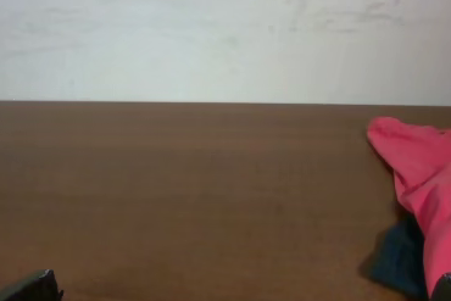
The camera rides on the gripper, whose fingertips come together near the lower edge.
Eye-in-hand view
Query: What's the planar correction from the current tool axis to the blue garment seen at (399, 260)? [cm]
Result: Right by 12.7 cm and down by 15.2 cm
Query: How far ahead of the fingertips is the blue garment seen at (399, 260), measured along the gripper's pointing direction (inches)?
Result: Approximately 7.4 in
